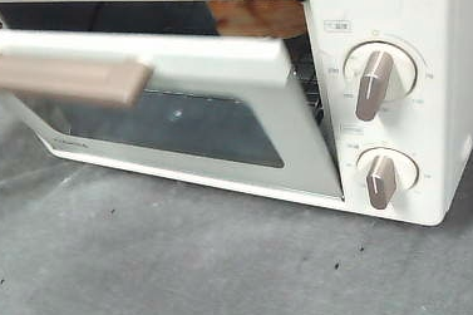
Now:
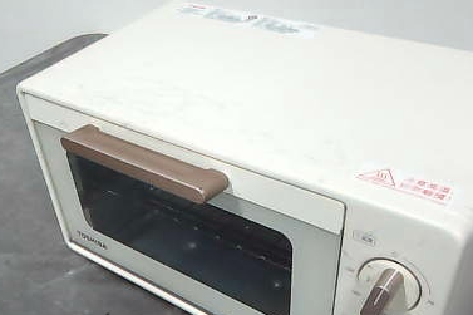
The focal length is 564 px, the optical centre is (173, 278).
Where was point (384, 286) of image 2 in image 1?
[372, 73]
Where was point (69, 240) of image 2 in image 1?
[53, 149]
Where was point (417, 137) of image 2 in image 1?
out of view
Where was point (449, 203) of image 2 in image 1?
out of view
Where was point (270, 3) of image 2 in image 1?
out of view
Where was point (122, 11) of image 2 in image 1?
out of view
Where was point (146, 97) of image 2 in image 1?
out of view
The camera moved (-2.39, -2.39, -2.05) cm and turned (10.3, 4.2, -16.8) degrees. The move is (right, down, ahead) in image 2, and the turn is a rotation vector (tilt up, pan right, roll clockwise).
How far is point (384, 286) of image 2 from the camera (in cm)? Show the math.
In image 1: (372, 73)
Lens distortion: small
Corrected for the turn = (372, 73) rotated by (-10.3, -4.2, 16.8) degrees = (354, 239)
Disparity in y = 239 - 286 = -47 px
Pixels from centre = 239 - 278 = -39 px
Depth = (focal length × move down - pixels from centre × move ahead) / disparity = (564 × (-2.39) - (-39) × (-2.05)) / (-47) = (-1347.96 - 79.95) / (-47) = -1427.91 / (-47) = 30.4 cm
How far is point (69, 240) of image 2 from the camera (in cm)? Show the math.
In image 1: (53, 149)
Lens distortion: small
Corrected for the turn = (53, 149) rotated by (-10.3, -4.2, 16.8) degrees = (41, 216)
Disparity in x = 41 - 69 = -28 px
Pixels from centre = 41 - 173 = -132 px
Depth = (focal length × move right - pixels from centre × move ahead) / disparity = (564 × (-2.39) - (-132) × (-2.05)) / (-28) = (-1347.96 - 270.6) / (-28) = -1618.56 / (-28) = 57.8 cm
